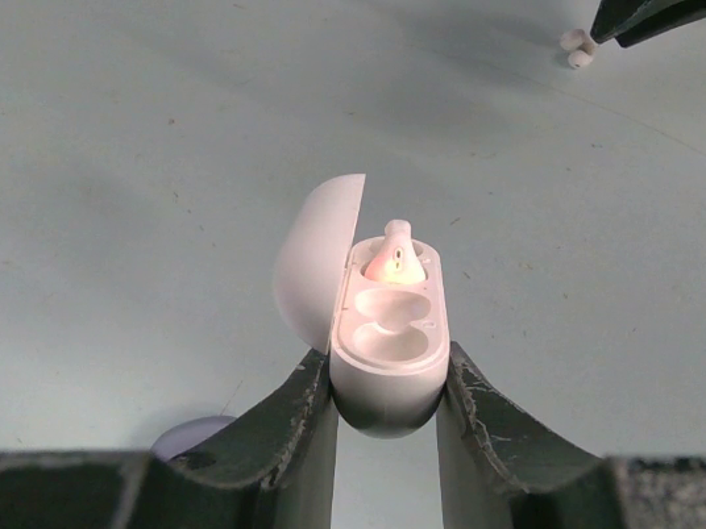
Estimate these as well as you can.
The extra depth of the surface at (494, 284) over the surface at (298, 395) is 24.7 cm.
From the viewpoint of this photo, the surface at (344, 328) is 11.7 cm away.
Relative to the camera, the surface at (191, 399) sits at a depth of 35.3 cm.
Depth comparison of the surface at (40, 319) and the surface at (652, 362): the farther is the surface at (40, 319).
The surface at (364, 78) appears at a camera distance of 40.8 cm.
